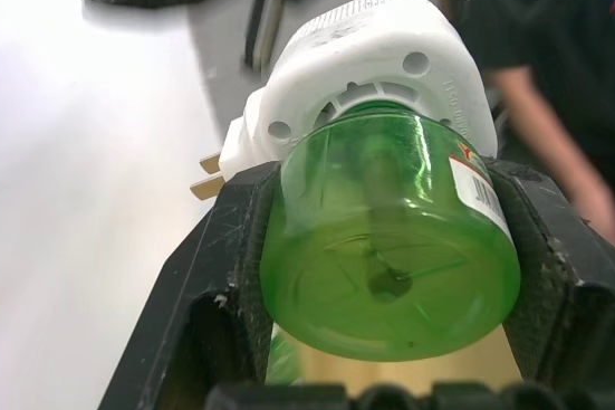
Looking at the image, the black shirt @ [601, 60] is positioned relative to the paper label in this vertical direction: up.
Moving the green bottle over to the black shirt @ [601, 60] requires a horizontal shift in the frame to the right.
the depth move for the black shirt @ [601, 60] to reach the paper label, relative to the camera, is closer
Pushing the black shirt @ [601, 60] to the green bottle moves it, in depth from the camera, closer
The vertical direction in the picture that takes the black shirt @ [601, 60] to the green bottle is down.
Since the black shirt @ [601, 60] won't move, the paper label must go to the right in the image to meet it.
